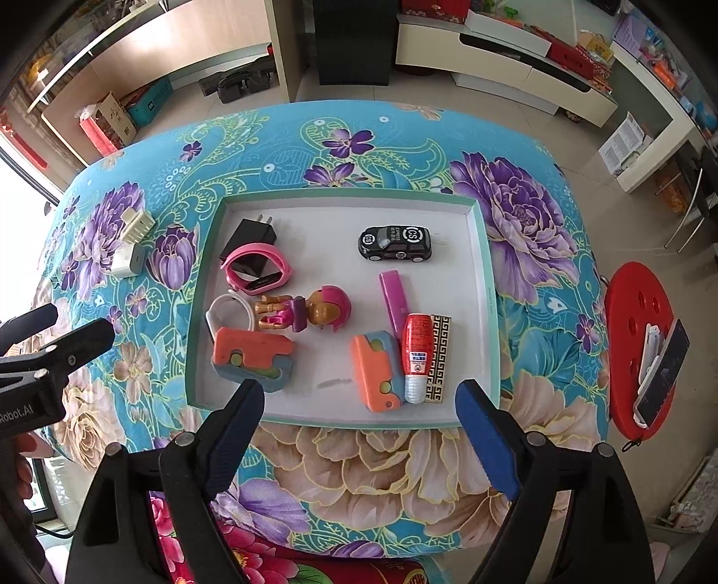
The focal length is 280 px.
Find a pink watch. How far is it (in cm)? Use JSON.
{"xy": [256, 270], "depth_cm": 26.0}
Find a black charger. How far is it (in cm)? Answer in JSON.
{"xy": [249, 236], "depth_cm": 25.5}
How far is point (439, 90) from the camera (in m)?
0.955
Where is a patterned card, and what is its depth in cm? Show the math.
Location: (439, 360)
Opposite edges: (435, 403), (440, 315)
Apparent size = sqrt((440 - 435)**2 + (403 - 315)**2) = 88 px
Actual size ~ 8.0 cm
Distance from the camera = focal length * actual size / apparent size = 280 * 8.0 / 88 = 25.5 cm
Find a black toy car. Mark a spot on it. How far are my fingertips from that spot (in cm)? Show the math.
Where the fingertips would meet: pixel (360, 384), depth ~ 12.9 cm
Black toy car: pixel (395, 243), depth ~ 25.1 cm
Ahead = object depth - fingertip depth = 25.1 - 12.9 = 12.2 cm
Right of the fingertips ~ 3.4 cm
Down from the fingertips ~ -9.8 cm
Total distance = sqrt(ahead**2 + right**2 + down**2) = sqrt(12.2**2 + 3.4**2 + (-9.8)**2) = 16.0 cm
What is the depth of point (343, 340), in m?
0.256
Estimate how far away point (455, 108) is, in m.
0.923
